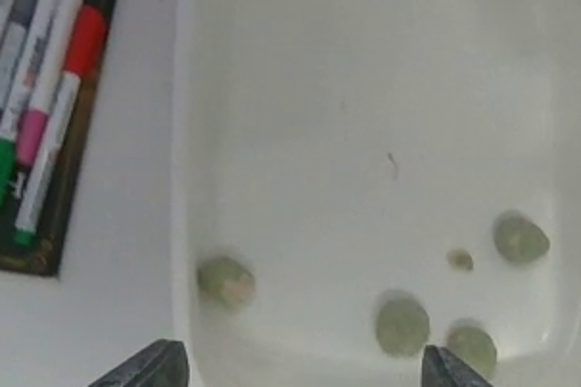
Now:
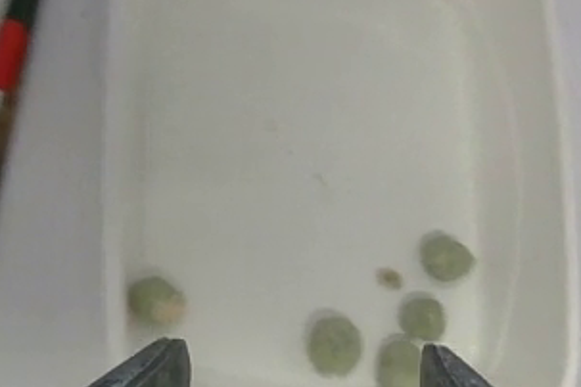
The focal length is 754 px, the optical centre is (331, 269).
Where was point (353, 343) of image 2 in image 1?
[421, 325]
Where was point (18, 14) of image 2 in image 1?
[95, 0]
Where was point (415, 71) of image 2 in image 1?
[493, 47]
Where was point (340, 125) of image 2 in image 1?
[413, 104]
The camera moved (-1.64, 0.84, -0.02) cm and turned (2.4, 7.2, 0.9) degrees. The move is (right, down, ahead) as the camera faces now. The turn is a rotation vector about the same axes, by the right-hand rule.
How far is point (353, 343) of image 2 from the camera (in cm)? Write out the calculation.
Match in image 1: (421, 325)
Lens distortion: small
With the camera's turn undone = (421, 325) rotated by (-2.4, -7.2, -0.9) degrees = (327, 356)
Parallax in x = 327 - 353 = -26 px
Pixels from centre = 327 - 331 = -4 px
Depth = (focal length · move right - pixels from centre · move ahead) / parallax = (754 · (-1.64) - (-4) · (-0.02)) / (-26) = (-1236.56 - 0.08) / (-26) = -1236.64 / (-26) = 47.6 cm
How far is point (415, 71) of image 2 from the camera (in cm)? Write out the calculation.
Match in image 1: (493, 47)
Lens distortion: small
With the camera's turn undone = (493, 47) rotated by (-2.4, -7.2, -0.9) degrees = (392, 83)
Parallax in x = 392 - 415 = -23 px
Pixels from centre = 392 - 331 = 61 px
Depth = (focal length · move right - pixels from centre · move ahead) / parallax = (754 · (-1.64) - 61 · (-0.02)) / (-23) = (-1236.56 - (-1.22)) / (-23) = -1235.34 / (-23) = 53.7 cm
